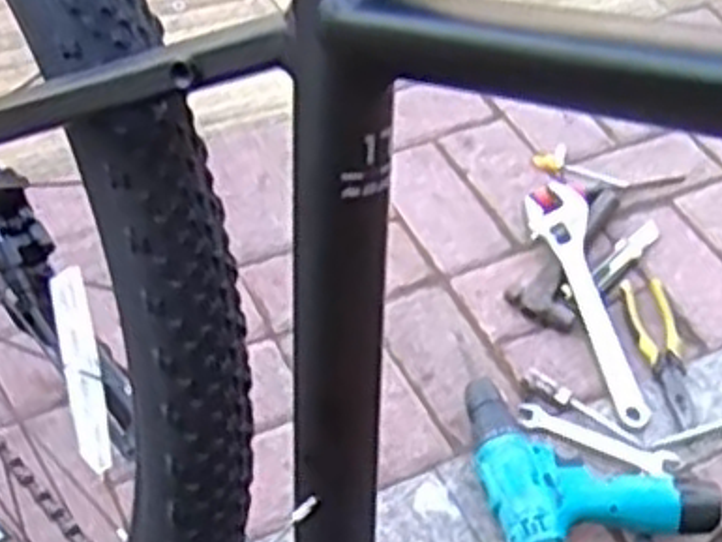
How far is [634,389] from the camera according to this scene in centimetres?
106.1

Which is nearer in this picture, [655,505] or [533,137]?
[655,505]

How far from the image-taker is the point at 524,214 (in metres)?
1.175

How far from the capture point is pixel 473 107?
51.11 inches

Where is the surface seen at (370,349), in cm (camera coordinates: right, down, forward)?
(0.4, 3.0, 42.2)

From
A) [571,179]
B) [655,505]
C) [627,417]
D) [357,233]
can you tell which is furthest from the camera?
[571,179]

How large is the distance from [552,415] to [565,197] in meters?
0.251

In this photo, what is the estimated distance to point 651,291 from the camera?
3.738ft

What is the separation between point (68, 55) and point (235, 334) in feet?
0.451

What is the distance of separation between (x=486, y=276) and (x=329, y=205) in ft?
2.537

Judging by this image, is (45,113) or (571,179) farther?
(571,179)

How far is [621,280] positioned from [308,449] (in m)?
0.764

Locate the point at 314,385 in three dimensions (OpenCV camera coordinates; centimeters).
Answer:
(-1.8, 4.4, 42.7)

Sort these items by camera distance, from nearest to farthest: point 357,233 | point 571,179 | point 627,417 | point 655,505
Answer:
point 357,233, point 655,505, point 627,417, point 571,179

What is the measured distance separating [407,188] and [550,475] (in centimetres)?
40.0

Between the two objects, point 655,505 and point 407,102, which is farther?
point 407,102

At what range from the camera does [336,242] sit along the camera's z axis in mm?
397

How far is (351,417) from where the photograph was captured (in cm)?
43.5

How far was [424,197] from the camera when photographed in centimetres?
121.9

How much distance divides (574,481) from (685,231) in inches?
14.80

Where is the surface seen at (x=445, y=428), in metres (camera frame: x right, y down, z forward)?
(0.079, 0.148, 1.035)

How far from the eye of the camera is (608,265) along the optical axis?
3.768 feet

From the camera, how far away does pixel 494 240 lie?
1.178m
